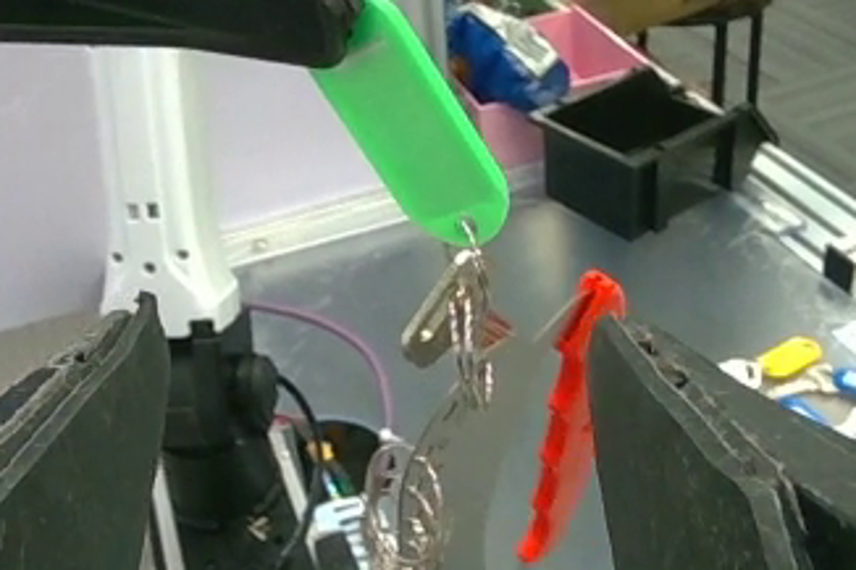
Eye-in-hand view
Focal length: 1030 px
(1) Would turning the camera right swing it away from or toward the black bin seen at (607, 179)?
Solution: toward
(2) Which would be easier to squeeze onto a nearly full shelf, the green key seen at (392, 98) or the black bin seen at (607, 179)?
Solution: the green key
